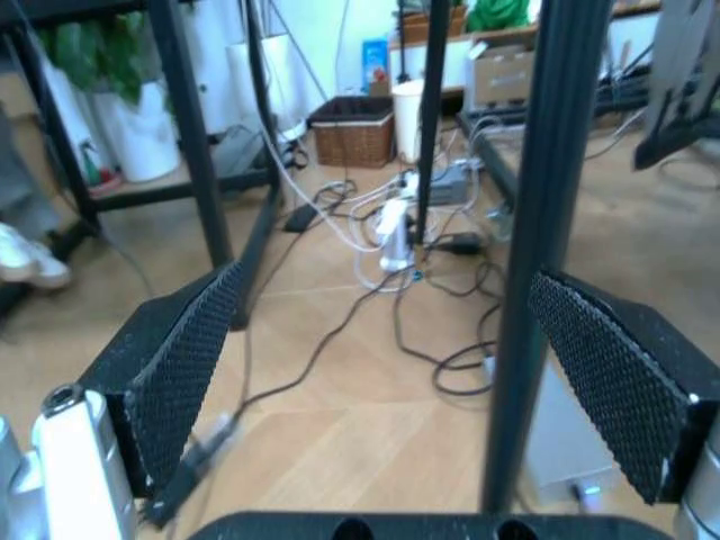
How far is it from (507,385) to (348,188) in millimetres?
1487

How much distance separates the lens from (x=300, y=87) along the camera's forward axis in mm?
2497

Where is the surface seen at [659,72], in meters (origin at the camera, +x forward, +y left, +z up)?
(1.041, -0.862, 0.431)

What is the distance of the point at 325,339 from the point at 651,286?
91.8cm

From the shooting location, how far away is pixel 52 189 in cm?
214.7

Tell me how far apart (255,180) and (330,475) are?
3.939 feet

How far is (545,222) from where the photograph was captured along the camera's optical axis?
0.297 metres

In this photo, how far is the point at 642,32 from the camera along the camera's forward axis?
2.072 m

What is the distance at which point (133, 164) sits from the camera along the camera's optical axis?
217.7 cm

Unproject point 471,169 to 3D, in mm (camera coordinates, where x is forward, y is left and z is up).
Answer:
(1703, -528, 363)

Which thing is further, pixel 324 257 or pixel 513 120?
pixel 513 120

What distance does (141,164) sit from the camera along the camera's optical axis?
7.153 ft

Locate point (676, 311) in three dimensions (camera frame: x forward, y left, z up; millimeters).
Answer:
(935, -818, -73)

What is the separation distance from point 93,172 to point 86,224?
2.114ft

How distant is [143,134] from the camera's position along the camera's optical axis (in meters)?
2.134

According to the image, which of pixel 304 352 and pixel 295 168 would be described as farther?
pixel 295 168

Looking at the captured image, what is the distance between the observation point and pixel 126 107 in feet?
6.763

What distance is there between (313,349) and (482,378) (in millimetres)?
439

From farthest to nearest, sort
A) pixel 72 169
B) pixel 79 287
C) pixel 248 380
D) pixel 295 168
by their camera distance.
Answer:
pixel 295 168 → pixel 72 169 → pixel 79 287 → pixel 248 380

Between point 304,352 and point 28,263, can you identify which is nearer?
point 304,352

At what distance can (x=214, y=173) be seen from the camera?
3.095 ft

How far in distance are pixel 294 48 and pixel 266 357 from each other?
1.910m

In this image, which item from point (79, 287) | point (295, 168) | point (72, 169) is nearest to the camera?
point (79, 287)
